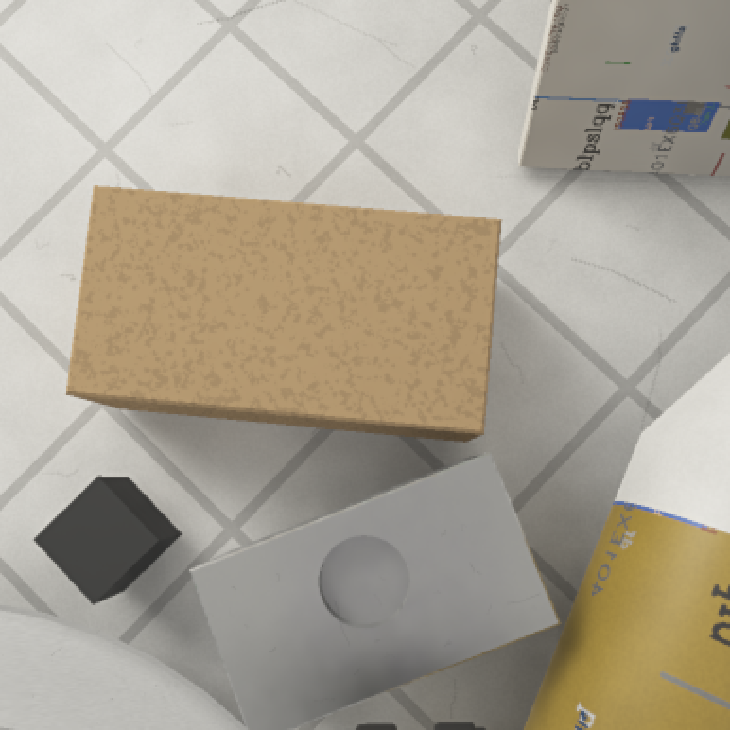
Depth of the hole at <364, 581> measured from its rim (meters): 0.005 meters
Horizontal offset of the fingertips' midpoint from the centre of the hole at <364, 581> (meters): 0.033 meters
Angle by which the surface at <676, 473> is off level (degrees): 60 degrees
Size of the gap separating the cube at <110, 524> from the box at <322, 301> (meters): 0.019 meters
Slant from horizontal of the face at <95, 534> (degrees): 0 degrees
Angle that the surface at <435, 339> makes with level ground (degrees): 0 degrees
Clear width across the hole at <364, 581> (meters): 0.020 meters
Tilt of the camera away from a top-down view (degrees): 9 degrees
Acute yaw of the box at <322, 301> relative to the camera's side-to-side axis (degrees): 6 degrees
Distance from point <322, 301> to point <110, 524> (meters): 0.078 meters
